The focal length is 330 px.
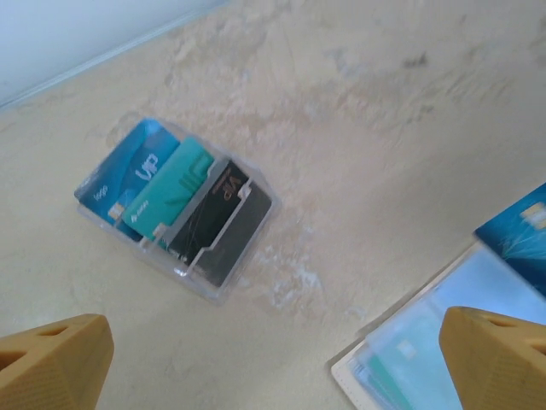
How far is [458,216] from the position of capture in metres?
0.278

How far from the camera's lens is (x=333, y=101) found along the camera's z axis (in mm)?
362

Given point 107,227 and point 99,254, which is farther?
point 99,254

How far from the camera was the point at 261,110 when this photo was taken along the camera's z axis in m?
0.368

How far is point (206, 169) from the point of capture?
0.281 m

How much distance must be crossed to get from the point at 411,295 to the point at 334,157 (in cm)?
14.3

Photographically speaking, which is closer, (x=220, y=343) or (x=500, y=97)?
(x=220, y=343)

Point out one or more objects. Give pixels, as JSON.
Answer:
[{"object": "clear tray", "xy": [213, 290]}]

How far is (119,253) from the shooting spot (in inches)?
11.76

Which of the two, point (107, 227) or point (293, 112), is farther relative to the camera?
point (293, 112)

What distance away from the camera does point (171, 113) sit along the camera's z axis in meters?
0.383

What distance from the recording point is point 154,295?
0.275m

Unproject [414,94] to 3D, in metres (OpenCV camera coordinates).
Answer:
(0.155, -0.116, 0.354)

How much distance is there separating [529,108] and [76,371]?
1.356 feet

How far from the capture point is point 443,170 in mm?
302

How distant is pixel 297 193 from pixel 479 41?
0.958 ft

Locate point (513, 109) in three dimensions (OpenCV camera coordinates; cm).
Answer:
(24.3, -9.3, 32.7)

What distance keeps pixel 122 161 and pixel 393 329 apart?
23.9 cm
